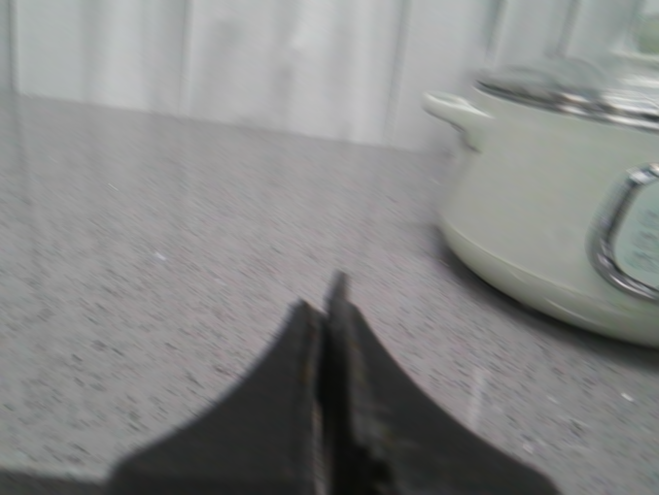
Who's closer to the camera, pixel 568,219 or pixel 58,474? Pixel 58,474.
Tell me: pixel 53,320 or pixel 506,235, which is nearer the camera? Pixel 53,320.
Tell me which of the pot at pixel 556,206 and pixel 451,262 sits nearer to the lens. The pot at pixel 556,206.
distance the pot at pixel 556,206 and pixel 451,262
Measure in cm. Approx. 11.9 centimetres.
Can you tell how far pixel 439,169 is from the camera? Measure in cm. Approx. 68.3 centimetres.
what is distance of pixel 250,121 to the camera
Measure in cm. Approx. 76.7 centimetres.
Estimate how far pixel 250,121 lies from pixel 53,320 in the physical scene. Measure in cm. Approx. 54.3 centimetres.
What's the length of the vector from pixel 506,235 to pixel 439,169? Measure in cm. Approx. 37.6 centimetres.
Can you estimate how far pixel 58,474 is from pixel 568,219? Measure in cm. Approx. 27.2 centimetres.
